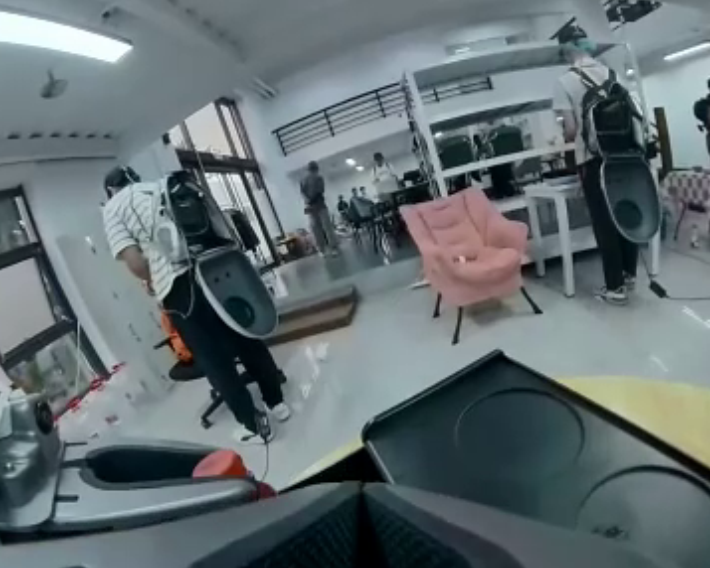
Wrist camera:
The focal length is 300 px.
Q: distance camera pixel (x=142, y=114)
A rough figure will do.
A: 10 feet
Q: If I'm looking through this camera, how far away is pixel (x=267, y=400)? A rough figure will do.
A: 5 feet
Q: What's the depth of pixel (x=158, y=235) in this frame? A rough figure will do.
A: 4 feet
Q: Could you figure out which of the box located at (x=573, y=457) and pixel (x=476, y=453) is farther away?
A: pixel (x=476, y=453)
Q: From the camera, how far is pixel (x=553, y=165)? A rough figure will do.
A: 12 feet
